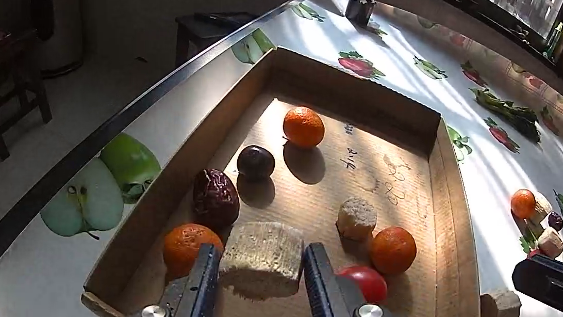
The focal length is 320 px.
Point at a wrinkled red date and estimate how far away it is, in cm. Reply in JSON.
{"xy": [216, 205], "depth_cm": 18.2}
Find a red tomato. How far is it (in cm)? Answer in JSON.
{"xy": [368, 279], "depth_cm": 16.2}
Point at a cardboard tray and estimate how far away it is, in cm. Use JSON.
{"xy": [385, 149], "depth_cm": 29.5}
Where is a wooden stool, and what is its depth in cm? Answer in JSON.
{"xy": [7, 58], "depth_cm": 88.7}
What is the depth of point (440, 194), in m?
0.255
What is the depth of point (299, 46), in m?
0.437
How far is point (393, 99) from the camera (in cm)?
31.6
